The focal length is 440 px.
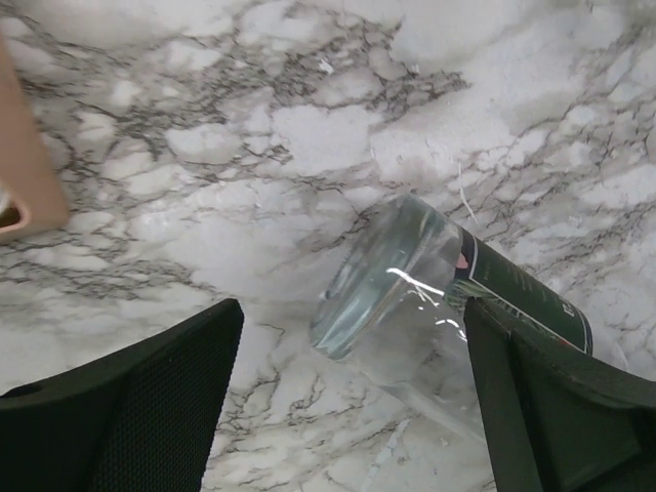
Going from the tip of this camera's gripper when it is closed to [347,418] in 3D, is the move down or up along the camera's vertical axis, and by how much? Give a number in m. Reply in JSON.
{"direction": "down", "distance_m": 0.088}

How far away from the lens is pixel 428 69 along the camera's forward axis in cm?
27.1

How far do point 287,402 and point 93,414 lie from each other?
0.693 feet

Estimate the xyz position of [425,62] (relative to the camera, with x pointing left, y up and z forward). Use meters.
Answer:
(-0.061, 0.114, 0.271)

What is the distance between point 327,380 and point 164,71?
20.2 centimetres

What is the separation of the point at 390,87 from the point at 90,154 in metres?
0.173

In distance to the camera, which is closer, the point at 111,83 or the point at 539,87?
the point at 111,83

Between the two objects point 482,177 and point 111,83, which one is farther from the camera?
point 482,177

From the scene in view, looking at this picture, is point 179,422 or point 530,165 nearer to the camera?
point 179,422

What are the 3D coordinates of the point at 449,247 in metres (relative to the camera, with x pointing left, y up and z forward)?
(-0.050, -0.001, 0.178)

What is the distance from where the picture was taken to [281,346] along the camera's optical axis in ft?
0.889

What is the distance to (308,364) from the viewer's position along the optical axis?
273 millimetres

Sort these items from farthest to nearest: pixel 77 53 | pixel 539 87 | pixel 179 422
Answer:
pixel 539 87 → pixel 77 53 → pixel 179 422

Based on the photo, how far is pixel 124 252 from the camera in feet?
0.848

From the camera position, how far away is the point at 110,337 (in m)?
0.260

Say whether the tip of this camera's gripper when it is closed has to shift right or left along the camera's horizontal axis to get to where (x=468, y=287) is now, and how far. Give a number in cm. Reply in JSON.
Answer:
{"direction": "right", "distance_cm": 4.9}

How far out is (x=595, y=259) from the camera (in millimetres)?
291

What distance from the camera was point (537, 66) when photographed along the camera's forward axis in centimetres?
27.9

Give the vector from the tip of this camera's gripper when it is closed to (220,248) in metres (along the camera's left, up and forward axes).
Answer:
(0.070, 0.019, 0.115)

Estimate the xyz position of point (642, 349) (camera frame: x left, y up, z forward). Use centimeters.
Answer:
(-22.9, -7.5, 29.9)

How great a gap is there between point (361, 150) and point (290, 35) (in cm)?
7.7

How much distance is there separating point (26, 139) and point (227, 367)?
0.177m

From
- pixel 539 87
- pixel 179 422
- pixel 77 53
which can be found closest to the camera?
pixel 179 422

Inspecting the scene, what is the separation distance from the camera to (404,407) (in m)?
0.282

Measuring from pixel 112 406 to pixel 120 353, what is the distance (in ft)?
0.078

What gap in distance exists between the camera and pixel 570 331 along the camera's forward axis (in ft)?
0.626

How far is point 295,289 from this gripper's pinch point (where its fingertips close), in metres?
0.124
